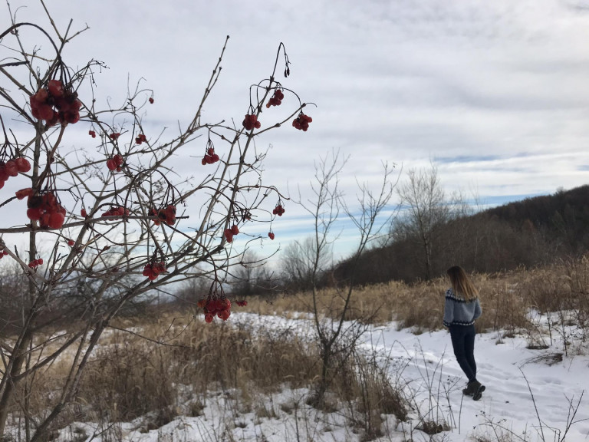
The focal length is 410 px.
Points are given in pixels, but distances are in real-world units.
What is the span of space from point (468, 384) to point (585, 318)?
242cm

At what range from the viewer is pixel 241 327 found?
24.2 feet

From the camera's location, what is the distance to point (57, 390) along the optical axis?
4668mm

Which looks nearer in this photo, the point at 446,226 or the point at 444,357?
the point at 444,357

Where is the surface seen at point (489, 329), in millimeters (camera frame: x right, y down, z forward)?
(3410, 1896, 7168)

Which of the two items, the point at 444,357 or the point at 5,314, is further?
the point at 444,357

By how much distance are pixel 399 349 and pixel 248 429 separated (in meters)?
4.11

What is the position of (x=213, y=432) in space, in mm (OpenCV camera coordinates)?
(-734, 1917, 3723)

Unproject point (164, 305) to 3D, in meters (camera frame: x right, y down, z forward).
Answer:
(-4.99, 3.25, 15.75)

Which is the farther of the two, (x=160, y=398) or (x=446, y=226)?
(x=446, y=226)

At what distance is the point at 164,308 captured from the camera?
1547 cm

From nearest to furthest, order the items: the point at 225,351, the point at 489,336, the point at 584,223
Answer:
the point at 225,351 < the point at 489,336 < the point at 584,223

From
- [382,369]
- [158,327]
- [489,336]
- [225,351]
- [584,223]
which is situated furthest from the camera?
[584,223]

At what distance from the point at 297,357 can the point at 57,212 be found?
5.08 m

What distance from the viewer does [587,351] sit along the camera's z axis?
510 centimetres

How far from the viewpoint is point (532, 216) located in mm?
39312

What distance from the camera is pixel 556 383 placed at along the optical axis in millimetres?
4688

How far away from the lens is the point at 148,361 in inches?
191

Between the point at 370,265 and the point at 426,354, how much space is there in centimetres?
1912

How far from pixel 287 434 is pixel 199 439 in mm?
832

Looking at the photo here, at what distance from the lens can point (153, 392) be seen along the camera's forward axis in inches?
183

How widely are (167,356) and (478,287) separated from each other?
7.30m

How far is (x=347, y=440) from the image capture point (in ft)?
11.4
